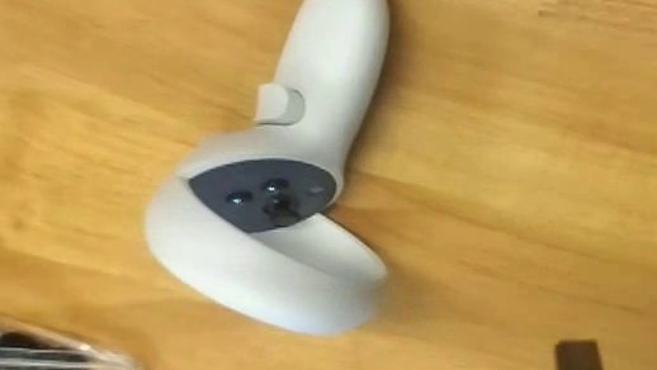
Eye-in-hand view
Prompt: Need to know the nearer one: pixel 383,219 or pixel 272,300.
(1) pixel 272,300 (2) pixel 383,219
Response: 1

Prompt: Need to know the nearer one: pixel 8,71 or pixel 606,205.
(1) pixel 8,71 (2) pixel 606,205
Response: 2

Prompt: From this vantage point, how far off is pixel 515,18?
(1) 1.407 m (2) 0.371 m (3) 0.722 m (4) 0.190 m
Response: 2

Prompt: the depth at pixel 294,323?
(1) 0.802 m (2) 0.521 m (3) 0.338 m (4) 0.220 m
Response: 3

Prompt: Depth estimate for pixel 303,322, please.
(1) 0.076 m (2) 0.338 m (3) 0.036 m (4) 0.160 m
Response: 2

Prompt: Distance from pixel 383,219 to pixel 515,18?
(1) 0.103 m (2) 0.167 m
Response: 1

